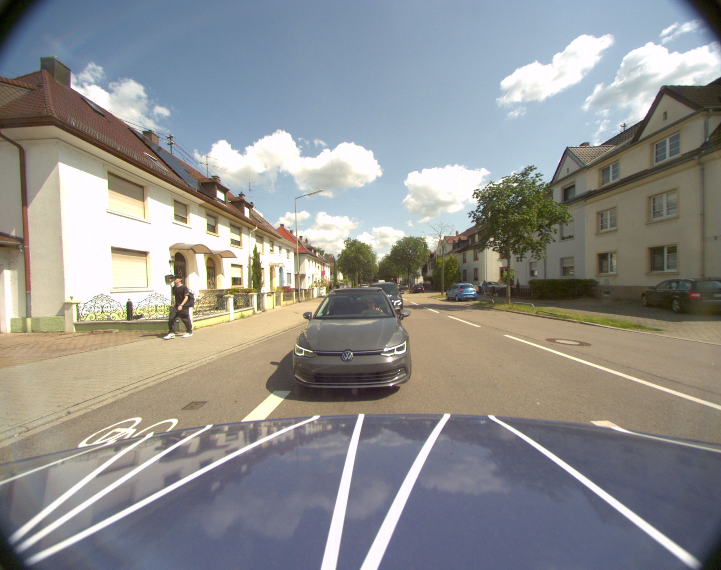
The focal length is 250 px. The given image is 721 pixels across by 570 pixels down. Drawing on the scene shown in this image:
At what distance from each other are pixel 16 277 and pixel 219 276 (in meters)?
8.56

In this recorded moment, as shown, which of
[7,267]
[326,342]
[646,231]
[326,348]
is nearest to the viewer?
[326,348]

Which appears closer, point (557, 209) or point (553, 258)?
point (557, 209)

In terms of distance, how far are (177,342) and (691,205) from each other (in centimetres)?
2334

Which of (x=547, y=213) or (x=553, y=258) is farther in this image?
(x=553, y=258)

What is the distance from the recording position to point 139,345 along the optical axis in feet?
22.3

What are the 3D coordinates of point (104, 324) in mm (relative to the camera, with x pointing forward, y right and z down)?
(8294, -8434, 1197)

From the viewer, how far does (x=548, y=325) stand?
992cm

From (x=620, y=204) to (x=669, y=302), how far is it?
8942 mm

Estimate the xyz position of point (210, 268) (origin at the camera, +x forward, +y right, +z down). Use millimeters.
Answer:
(15762, -9406, -1193)

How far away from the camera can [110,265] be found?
371 inches

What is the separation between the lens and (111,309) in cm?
937

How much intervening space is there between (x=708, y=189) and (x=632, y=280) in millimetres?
5626

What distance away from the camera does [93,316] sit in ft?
28.7

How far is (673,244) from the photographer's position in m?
13.6

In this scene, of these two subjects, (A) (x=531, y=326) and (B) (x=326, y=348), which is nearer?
(B) (x=326, y=348)

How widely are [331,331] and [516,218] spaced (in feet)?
42.5

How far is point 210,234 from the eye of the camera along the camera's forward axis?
15.3 m

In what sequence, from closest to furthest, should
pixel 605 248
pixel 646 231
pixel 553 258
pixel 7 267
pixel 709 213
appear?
1. pixel 7 267
2. pixel 709 213
3. pixel 646 231
4. pixel 605 248
5. pixel 553 258

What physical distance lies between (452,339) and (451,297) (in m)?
15.7

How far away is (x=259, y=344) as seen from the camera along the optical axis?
7352 mm

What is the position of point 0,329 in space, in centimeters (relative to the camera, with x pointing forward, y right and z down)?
(783, -1118, 128)

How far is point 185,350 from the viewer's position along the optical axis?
6400mm
